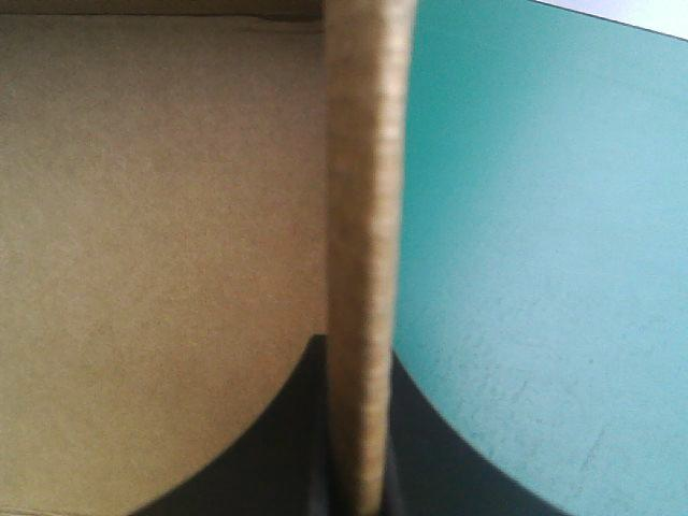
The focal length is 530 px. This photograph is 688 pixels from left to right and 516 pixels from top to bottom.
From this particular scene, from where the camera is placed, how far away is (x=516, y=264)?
1.133ft

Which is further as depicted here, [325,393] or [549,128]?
[549,128]

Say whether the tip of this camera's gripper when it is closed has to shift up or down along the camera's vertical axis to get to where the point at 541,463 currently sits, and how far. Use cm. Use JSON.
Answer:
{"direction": "down", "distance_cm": 9.7}

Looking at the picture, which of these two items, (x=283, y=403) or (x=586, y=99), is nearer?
(x=283, y=403)

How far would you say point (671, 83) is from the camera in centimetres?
37.9

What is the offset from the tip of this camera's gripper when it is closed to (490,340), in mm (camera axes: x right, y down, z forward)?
(90, 34, 207)

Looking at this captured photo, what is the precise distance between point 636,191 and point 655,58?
0.365 feet

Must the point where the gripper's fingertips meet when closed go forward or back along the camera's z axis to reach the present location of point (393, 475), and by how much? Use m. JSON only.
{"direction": "back", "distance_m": 0.053}

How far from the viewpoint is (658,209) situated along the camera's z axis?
0.35 meters

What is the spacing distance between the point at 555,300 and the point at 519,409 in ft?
0.23

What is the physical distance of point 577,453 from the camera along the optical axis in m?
0.30

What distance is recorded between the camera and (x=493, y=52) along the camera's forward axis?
0.42 metres

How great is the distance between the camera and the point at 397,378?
9.9 centimetres

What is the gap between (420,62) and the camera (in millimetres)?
422

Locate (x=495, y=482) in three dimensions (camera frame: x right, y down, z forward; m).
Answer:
(0.019, 0.031, 0.068)

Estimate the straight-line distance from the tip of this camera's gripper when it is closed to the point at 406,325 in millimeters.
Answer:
223

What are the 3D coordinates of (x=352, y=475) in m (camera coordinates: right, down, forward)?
(0.001, 0.036, 0.079)

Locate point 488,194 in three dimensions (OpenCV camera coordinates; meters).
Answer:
(0.101, -0.027, 0.369)

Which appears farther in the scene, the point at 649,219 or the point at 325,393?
the point at 649,219

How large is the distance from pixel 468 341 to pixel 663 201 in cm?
15.8

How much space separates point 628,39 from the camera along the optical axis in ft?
1.31

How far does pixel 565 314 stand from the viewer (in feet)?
1.08

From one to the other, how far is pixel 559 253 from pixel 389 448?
30.0 cm

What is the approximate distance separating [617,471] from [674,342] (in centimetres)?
8.2

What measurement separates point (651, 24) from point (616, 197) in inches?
5.92
